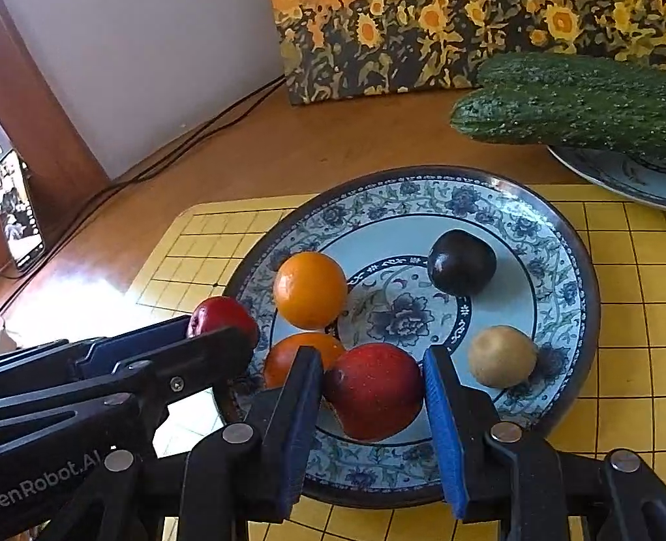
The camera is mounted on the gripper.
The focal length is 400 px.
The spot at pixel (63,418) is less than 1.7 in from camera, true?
No

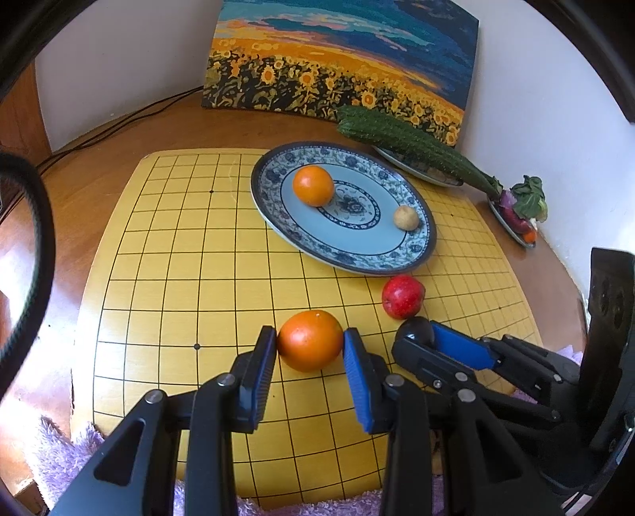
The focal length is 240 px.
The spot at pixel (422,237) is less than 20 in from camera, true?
Yes

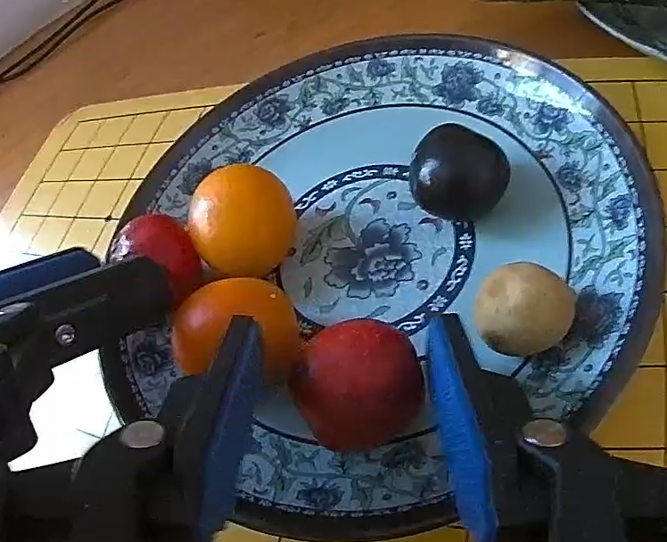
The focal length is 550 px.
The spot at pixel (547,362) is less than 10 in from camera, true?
Yes

